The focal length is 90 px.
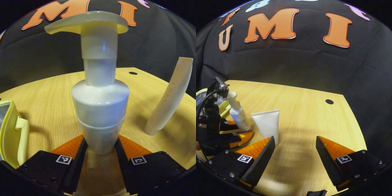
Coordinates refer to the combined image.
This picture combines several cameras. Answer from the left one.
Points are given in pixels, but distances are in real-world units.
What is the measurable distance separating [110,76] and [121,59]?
1.876 ft

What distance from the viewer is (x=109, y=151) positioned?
121 mm

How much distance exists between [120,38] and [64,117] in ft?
1.869

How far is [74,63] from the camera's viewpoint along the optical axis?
45.7 centimetres

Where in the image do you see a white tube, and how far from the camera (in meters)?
(168, 100), 0.106 meters

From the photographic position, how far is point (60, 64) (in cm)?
42.7

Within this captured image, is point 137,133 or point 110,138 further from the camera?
point 137,133

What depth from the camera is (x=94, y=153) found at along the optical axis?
129mm

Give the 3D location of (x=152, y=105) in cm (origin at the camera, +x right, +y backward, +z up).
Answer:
(17.9, -24.3, -2.7)

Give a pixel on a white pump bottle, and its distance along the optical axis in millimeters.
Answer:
(100, 103), 61 millimeters

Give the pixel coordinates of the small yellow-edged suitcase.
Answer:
(6, 128)

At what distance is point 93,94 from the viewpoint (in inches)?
2.63

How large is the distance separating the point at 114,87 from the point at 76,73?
449 mm

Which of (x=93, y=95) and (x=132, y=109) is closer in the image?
(x=93, y=95)

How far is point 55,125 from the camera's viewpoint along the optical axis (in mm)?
190

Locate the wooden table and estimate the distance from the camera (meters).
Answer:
[50, 89], 0.344 meters

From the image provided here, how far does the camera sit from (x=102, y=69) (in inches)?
2.46

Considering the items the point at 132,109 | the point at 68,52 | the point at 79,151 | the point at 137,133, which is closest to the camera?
the point at 79,151

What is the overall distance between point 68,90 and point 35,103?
0.146 m

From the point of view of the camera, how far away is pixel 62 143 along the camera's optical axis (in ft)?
0.491

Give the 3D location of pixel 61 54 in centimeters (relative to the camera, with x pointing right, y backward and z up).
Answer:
(-19.6, -38.7, 26.6)
